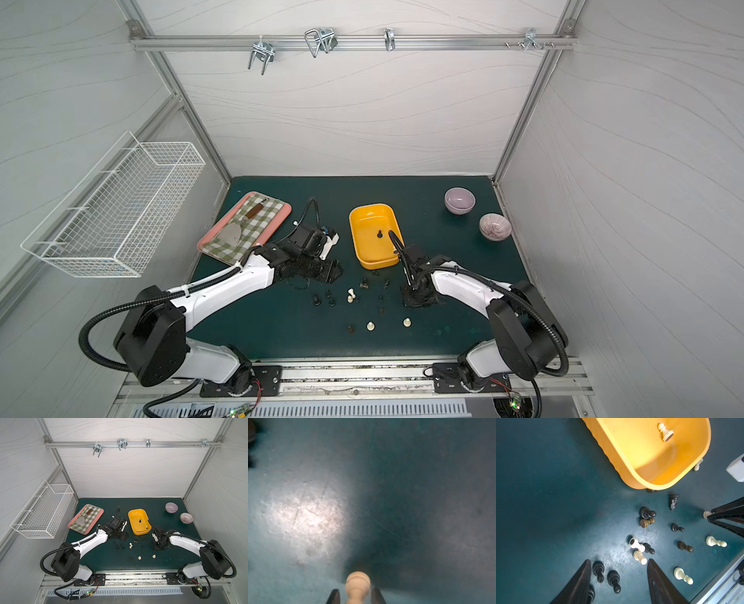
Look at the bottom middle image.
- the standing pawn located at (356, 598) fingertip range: 1.1 centimetres
